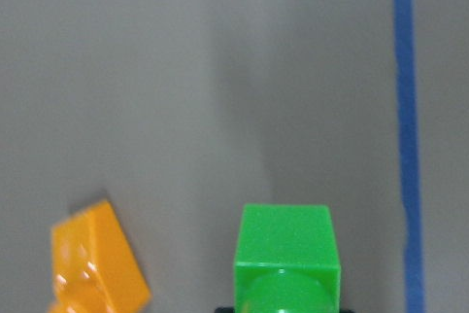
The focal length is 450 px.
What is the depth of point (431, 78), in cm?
24.0
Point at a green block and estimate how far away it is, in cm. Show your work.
Position in the image: (286, 262)
Opposite edges: (234, 264), (339, 264)
Size in the image = 339 − 234 = 105 px
True size ≈ 3.1 cm
Depth = focal length × true size ÷ size in the image = 450 × 3.1 ÷ 105 = 13.3 cm
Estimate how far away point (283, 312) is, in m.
0.120
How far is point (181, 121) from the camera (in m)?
0.272
